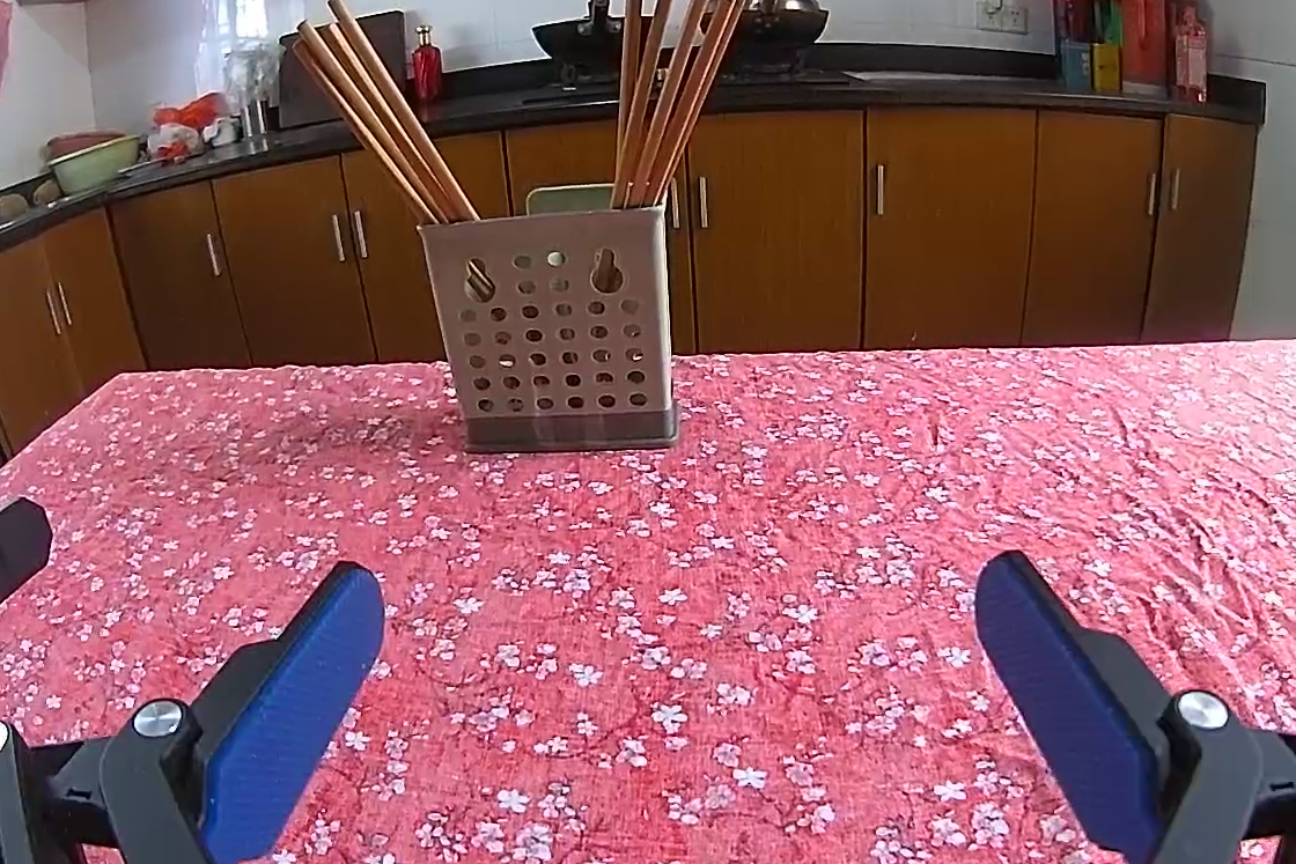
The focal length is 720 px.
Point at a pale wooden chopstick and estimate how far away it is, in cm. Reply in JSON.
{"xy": [415, 137], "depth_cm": 31.8}
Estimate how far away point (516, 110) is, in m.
1.372
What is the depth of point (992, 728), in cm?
21.5
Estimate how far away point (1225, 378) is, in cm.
44.4
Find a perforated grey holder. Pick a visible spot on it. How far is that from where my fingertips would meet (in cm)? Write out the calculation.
Where the fingertips would meet: at (687, 555), depth: about 12.9 cm
Perforated grey holder: at (557, 366), depth: about 39.3 cm
Forward = object depth - fingertip depth = 39.3 - 12.9 = 26.4 cm
Right of the fingertips: about -7.0 cm
Down from the fingertips: about -3.2 cm
Distance = sqrt(forward^2 + right^2 + down^2) = sqrt(26.4^2 + (-7.0)^2 + (-3.2)^2) = 27.5 cm
